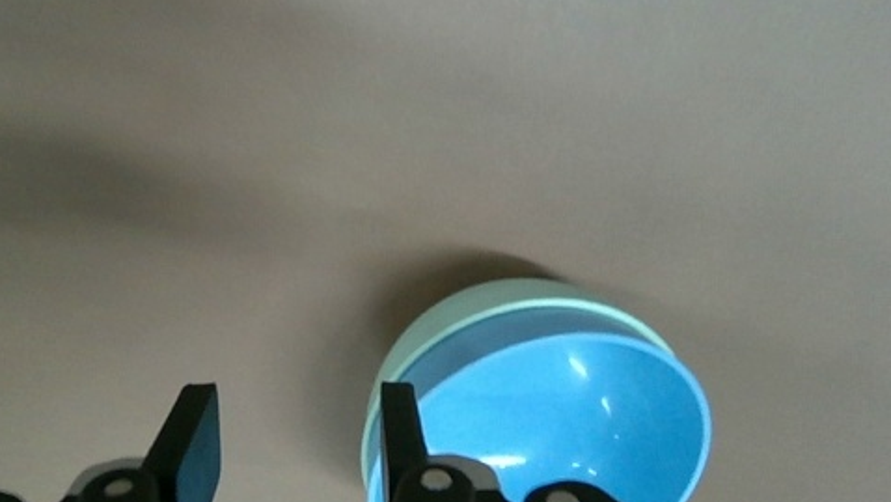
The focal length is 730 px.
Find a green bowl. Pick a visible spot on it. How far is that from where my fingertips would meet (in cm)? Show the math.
Where the fingertips would meet: pixel (299, 423), depth ≈ 16.4 cm
Green bowl: pixel (427, 340), depth ≈ 27.5 cm
Ahead = object depth − fingertip depth = 27.5 − 16.4 = 11.1 cm
Right of the fingertips ≈ 4.2 cm
Down from the fingertips ≈ 1.0 cm
Straight-line distance = √(ahead² + right² + down²) = √(11.1² + 4.2² + 1.0²) = 11.9 cm
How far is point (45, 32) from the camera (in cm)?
27.1
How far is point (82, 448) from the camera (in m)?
0.33
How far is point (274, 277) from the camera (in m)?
0.31
